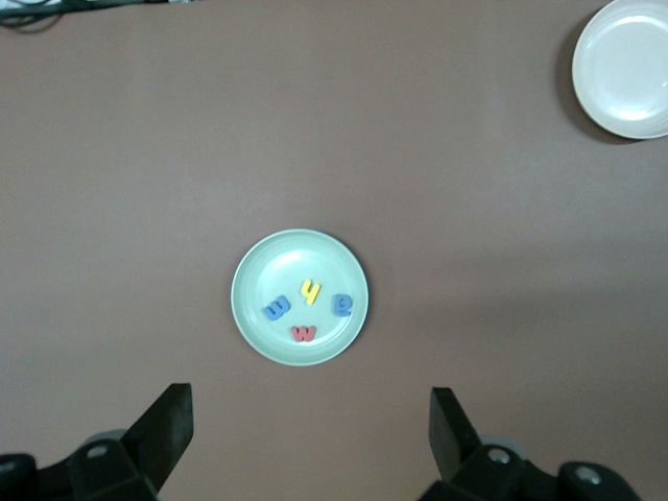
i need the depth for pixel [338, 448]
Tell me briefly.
Relative to the camera, pixel [338, 448] sits at a depth of 62.3 centimetres.
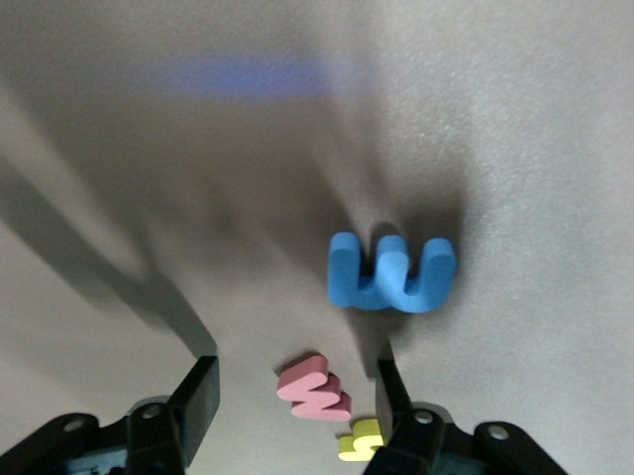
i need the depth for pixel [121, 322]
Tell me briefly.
Relative to the camera, pixel [121, 322] sits at a depth of 14.7 centimetres.
